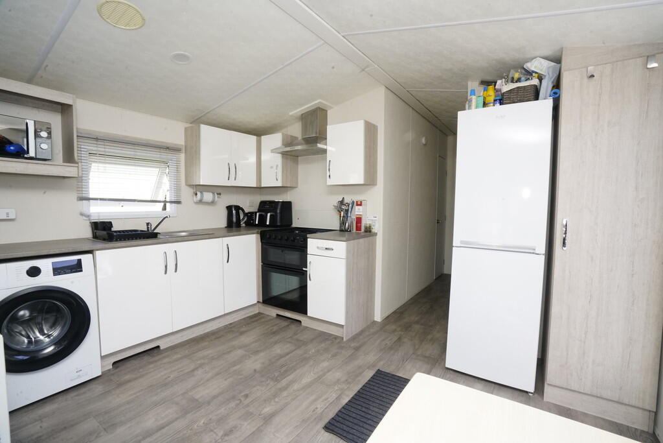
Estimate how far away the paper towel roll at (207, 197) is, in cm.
316.9
